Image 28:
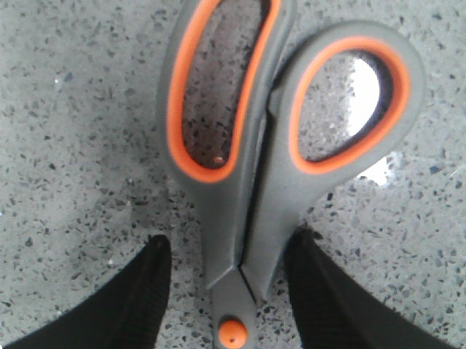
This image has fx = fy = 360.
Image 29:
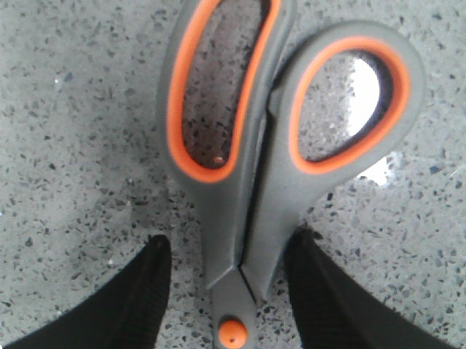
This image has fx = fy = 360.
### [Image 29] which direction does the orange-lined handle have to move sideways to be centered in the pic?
Left.

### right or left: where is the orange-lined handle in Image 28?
Right.

